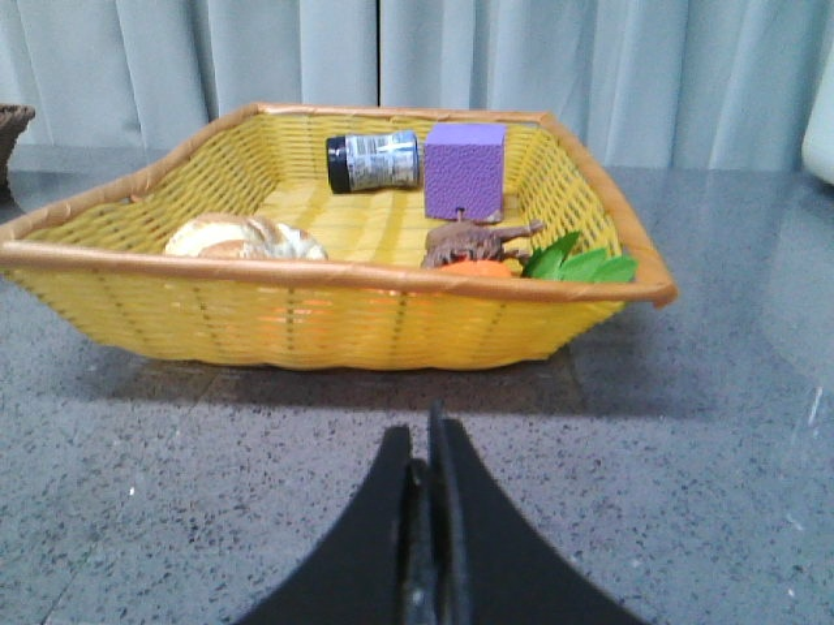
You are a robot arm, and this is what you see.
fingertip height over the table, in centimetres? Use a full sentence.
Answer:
The fingertips are 8.9 centimetres off the table.
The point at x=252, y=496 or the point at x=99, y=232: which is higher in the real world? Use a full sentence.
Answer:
Of the point at x=252, y=496 and the point at x=99, y=232, the point at x=99, y=232 is higher.
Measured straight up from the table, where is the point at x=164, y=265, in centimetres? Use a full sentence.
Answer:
Measured up from the table, the point at x=164, y=265 is at 7.2 centimetres.
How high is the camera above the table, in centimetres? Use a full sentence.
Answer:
The camera is 16.7 centimetres above the table.
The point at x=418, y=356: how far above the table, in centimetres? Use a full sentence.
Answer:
The point at x=418, y=356 is 2.1 centimetres above the table.
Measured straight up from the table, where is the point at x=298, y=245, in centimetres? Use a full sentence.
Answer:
Relative to the table, the height of the point at x=298, y=245 is 3.8 centimetres.
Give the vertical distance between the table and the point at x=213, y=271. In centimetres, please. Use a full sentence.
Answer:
Relative to the table, the height of the point at x=213, y=271 is 7.0 centimetres.
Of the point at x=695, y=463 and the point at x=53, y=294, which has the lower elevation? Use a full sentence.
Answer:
Of the point at x=695, y=463 and the point at x=53, y=294, the point at x=695, y=463 is lower.
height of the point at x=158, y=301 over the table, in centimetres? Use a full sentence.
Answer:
Measured up from the table, the point at x=158, y=301 is at 5.2 centimetres.
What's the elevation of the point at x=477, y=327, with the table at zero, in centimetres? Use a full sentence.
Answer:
The point at x=477, y=327 is 4.2 centimetres above the table.
